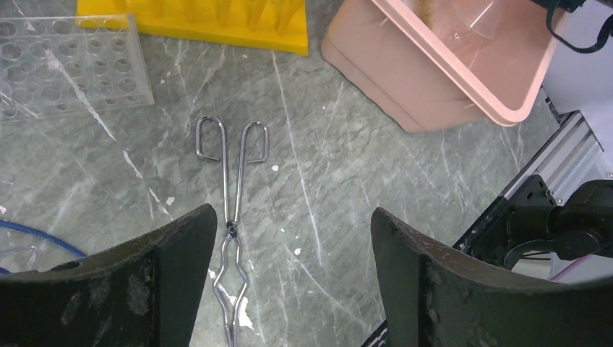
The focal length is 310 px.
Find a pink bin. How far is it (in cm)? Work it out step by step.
Location: (388, 53)
Edges: (335, 66), (547, 66)
Apparent span = 547 - 335 = 212 px
Physical span ≈ 21.8 cm
Depth = focal length * physical span / apparent span = 310 * 21.8 / 212 = 31.9 cm
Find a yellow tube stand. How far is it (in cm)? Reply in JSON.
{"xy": [248, 23], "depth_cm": 34.4}
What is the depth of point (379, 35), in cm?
28.8
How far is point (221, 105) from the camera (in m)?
0.335
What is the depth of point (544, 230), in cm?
39.4
